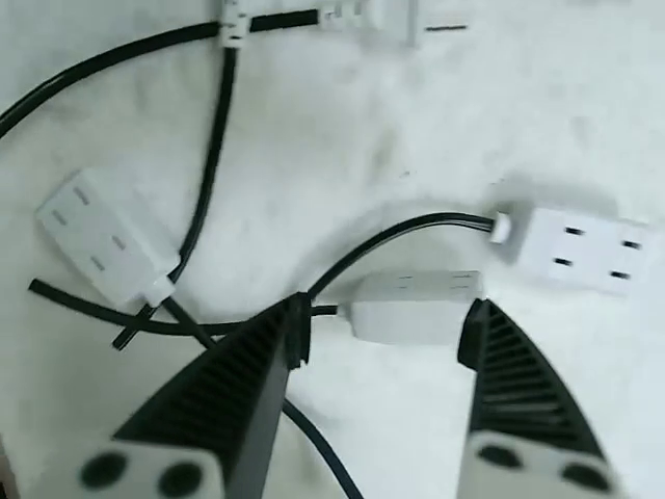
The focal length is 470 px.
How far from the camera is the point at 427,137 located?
0.182 metres

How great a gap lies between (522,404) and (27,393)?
8.46 inches

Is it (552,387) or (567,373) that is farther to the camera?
(567,373)

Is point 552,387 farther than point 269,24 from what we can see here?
No

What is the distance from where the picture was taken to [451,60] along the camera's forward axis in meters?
0.175

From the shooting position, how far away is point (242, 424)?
0.087m

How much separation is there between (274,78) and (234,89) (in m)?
0.016

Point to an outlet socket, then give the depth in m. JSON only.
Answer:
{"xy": [582, 243], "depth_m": 0.172}

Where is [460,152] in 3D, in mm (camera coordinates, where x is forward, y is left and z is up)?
(183, -46, 38)

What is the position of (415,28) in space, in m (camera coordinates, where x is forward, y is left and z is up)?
(0.169, -0.026, 0.080)

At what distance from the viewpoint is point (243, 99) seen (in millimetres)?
179

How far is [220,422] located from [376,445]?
14.4 cm

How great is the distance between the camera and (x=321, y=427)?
0.212m

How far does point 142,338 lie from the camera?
20.3 cm

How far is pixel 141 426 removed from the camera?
8.4cm

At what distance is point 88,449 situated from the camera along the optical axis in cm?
7.5

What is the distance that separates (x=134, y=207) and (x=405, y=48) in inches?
4.83

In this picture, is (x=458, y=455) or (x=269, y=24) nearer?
(x=269, y=24)
